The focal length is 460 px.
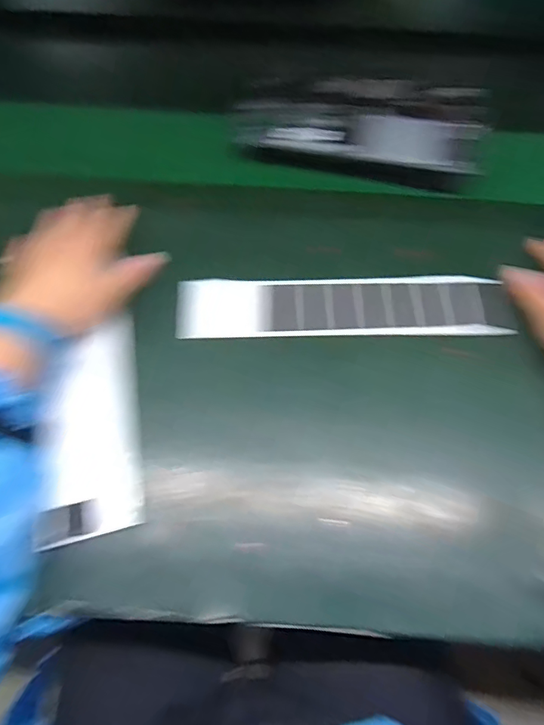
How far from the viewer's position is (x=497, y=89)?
0.764 metres

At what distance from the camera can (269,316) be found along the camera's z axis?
416mm

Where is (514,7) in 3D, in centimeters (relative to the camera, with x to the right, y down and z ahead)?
(58.6, -85.7, 105.2)

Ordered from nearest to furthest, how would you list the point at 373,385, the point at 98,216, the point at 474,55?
the point at 373,385
the point at 98,216
the point at 474,55

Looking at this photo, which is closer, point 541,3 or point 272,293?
point 272,293

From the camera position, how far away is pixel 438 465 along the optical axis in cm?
38.0

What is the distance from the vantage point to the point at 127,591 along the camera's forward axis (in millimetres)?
330

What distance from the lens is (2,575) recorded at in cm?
31.6

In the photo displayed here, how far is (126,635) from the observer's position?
50.2cm

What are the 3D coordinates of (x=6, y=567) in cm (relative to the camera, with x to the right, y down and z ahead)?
(-17.2, 13.3, 31.8)

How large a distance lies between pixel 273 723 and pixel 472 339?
0.374 m

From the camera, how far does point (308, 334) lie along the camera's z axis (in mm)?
409

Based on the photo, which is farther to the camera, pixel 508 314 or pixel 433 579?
pixel 508 314

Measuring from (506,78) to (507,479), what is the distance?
731 mm

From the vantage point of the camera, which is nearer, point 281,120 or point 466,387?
point 466,387

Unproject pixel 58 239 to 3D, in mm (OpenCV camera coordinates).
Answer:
(-193, -113, 424)

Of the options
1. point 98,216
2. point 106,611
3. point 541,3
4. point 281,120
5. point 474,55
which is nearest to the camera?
point 106,611

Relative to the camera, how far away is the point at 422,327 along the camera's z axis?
1.336ft

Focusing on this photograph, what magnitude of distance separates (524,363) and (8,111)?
2.562 ft

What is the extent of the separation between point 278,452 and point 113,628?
0.949 feet

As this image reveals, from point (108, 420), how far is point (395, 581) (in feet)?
0.823

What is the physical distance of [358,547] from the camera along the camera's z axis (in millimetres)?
368

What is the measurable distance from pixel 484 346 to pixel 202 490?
26.0 cm
